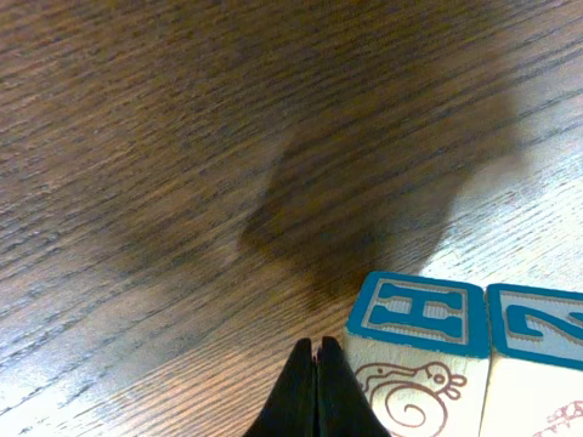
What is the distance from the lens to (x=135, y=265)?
0.298 feet

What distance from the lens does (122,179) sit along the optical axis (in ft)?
0.28

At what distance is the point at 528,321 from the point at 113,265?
91 mm

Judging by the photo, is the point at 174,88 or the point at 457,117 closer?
the point at 174,88

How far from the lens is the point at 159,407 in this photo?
104 mm

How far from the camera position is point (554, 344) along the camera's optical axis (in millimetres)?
74

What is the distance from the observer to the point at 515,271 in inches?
5.02

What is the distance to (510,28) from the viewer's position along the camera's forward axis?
9.9cm

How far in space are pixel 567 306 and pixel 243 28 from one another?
0.09 metres

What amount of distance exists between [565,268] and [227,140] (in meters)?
0.13

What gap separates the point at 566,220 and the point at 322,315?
91mm

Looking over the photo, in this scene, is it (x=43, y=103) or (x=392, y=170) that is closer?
(x=43, y=103)

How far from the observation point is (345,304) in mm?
111

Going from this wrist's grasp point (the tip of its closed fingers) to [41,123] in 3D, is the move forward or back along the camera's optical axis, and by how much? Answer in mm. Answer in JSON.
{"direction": "back", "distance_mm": 17}

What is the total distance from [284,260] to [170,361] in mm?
38

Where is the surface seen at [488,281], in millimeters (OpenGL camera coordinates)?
(65, -21, -125)

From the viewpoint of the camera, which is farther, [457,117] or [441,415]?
[457,117]

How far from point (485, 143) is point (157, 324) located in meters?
0.10

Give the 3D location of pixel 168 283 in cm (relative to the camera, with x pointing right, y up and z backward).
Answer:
(-2.9, -1.5, -9.4)

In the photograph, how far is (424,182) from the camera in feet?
0.35

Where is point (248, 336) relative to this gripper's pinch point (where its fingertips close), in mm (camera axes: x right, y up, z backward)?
(-18, 3, -10)

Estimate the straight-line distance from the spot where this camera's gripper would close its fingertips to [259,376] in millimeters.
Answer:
24

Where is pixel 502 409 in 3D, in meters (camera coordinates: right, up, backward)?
(0.042, -0.039, -0.076)

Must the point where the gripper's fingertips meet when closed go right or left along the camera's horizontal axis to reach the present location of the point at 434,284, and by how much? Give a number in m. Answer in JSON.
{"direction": "right", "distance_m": 0.029}

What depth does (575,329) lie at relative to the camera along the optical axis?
0.08 metres
